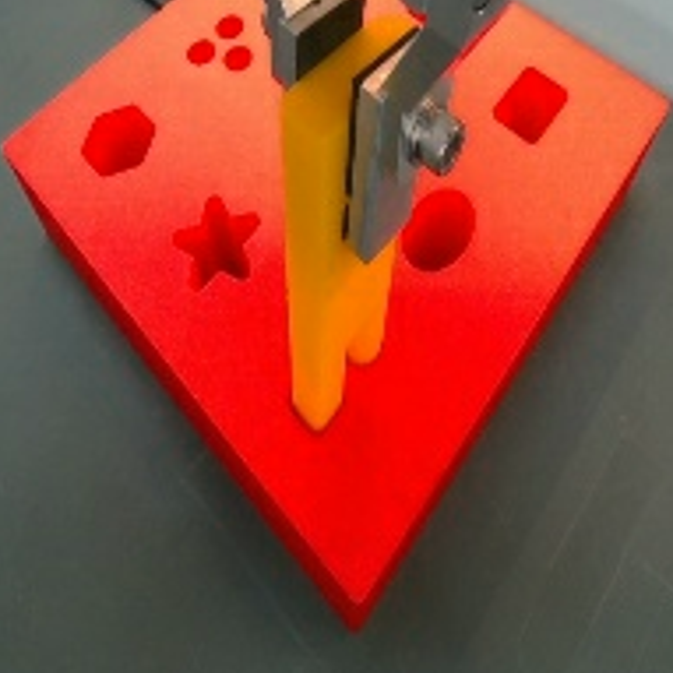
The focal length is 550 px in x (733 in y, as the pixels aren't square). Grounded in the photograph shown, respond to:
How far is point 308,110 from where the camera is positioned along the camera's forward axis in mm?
112

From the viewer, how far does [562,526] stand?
0.785 feet

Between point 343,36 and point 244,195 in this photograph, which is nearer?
point 343,36

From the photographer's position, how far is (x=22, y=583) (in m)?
0.228

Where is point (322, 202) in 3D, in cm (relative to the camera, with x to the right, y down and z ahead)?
(-0.3, -2.2, 12.0)

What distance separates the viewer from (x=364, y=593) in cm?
18.3

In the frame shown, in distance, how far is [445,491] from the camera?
9.56 inches

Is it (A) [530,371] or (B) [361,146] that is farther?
(A) [530,371]

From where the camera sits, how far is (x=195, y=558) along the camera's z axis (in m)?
0.233

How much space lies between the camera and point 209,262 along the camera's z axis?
0.253 m

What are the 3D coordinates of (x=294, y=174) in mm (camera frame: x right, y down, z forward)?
(-9, -27, 121)

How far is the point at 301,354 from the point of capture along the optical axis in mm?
166

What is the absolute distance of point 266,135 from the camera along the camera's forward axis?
0.255 meters

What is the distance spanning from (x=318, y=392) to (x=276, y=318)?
1.88 inches

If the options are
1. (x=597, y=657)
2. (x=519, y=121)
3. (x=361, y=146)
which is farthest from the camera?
(x=519, y=121)

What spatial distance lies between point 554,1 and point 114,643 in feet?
0.754

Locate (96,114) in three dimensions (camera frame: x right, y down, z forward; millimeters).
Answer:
(-117, -82, 261)

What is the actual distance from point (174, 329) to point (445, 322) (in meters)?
0.107

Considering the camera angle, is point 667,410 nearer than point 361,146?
No

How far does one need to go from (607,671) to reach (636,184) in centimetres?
19.2

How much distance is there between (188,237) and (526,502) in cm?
17.0

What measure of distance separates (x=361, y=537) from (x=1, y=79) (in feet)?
1.059

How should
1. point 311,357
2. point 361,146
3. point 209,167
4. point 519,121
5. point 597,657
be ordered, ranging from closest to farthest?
point 361,146
point 311,357
point 597,657
point 209,167
point 519,121
